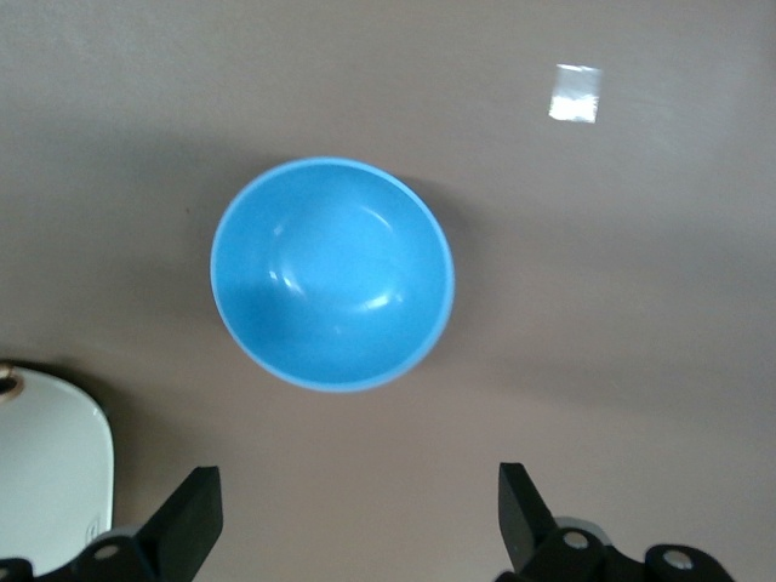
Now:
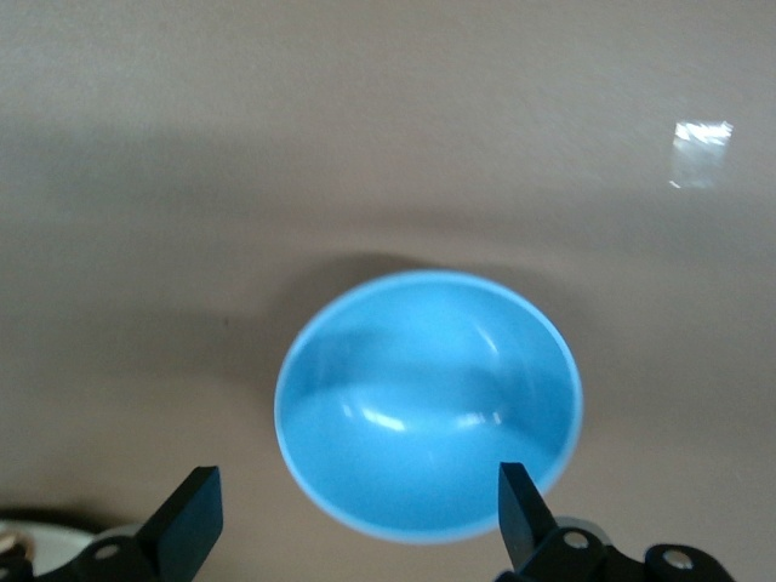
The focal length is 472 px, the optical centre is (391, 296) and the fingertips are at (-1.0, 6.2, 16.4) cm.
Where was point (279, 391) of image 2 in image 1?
[214, 256]
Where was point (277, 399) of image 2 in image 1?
[212, 264]
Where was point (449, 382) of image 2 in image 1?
[350, 263]
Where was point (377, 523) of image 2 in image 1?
[298, 375]
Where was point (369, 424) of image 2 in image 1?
[289, 290]
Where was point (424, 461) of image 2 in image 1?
[330, 329]
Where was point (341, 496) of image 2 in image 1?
[270, 354]
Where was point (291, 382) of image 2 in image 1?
[223, 249]
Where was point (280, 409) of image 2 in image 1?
[216, 275]
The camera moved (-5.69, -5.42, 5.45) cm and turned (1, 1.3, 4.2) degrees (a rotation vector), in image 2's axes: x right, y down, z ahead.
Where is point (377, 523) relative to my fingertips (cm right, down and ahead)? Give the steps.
In image 1: (298, 375)
Lens distortion: small
With the camera's turn undone = (298, 375) rotated by (-1, -1.3, -4.2) degrees = (293, 391)
Shift in y = 391 - 523 = -132 px
Pixels from centre = 391 - 296 = 95 px
Depth = (focal length × move down - pixels from centre × move ahead) / shift = (472 × (-5.42) - 95 × 5.45) / (-132) = (-2558.24 - 517.75) / (-132) = -3075.99 / (-132) = 23.3 cm
Right of the camera = (x - centre x) × depth / focal length = (377 - 391) × 23.3 / 472 = -0.7 cm
Down from the camera = (y - centre y) × depth / focal length = (523 - 296) × 23.3 / 472 = 11.2 cm
From the fingertips = (right, down, depth) - fingertips = (-0.7, 11.2, 23.3) - (-1.0, 6.2, 16.4) = (0.3, 5.0, 6.9) cm
Between the fingers? no
